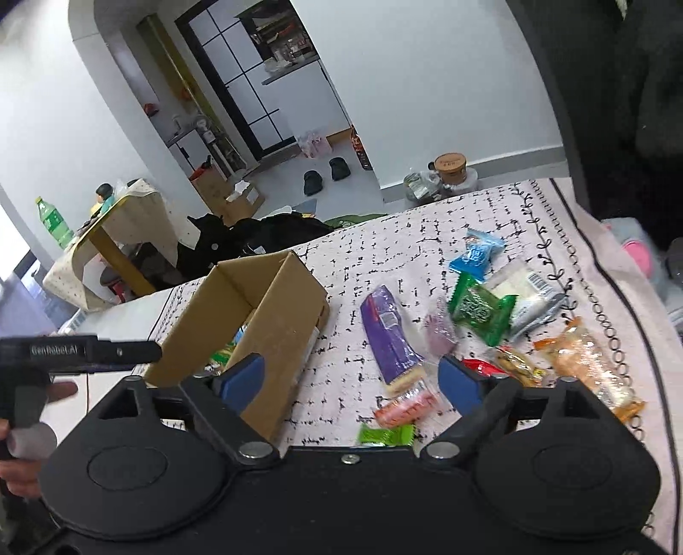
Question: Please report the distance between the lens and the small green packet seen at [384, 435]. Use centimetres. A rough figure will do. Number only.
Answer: 26

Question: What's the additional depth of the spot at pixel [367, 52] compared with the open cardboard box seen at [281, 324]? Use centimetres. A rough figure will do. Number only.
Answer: 70

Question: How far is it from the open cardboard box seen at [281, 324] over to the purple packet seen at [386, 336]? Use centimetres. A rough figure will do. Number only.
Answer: 11

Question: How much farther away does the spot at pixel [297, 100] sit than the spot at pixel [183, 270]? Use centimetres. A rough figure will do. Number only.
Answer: 81

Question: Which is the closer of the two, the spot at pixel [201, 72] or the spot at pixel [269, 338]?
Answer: spot at pixel [269, 338]

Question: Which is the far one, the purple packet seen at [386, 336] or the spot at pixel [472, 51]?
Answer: spot at pixel [472, 51]

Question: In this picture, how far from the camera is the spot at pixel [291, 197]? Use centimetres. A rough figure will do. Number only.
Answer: 203

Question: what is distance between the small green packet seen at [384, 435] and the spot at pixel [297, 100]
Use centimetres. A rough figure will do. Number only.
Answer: 261

